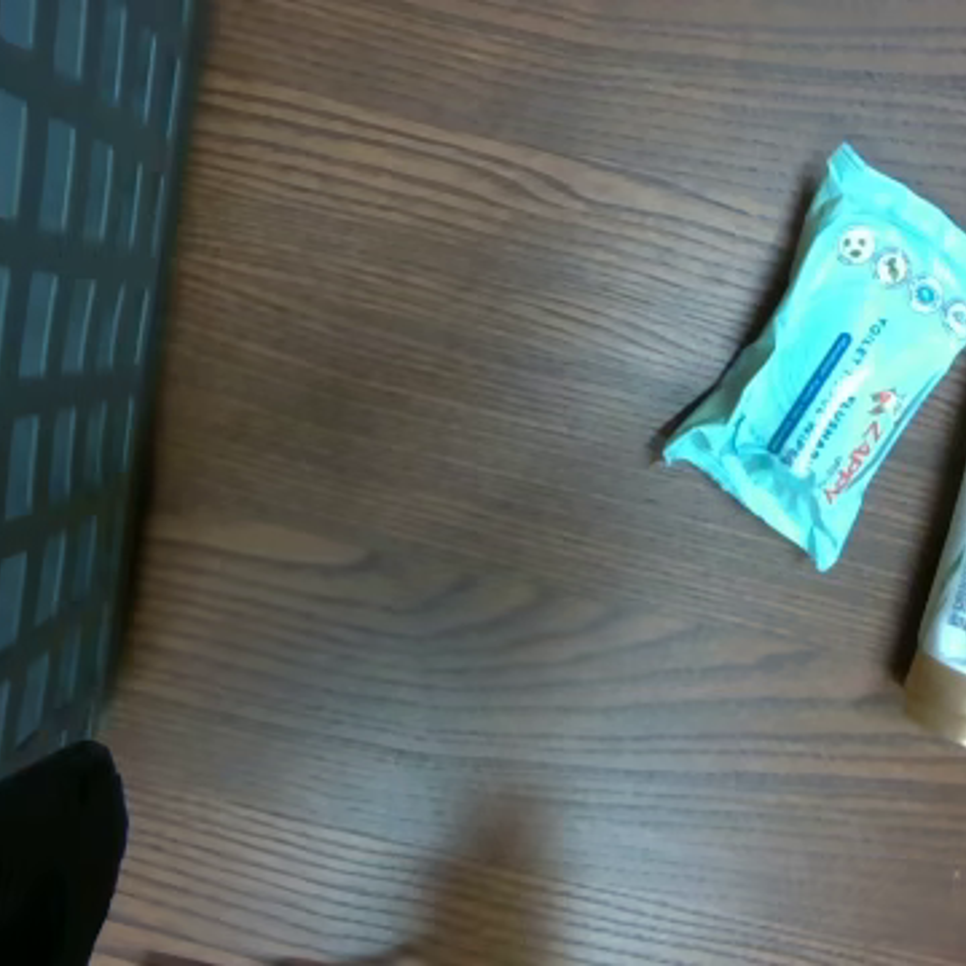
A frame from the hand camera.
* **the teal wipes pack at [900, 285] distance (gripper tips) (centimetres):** 26.0
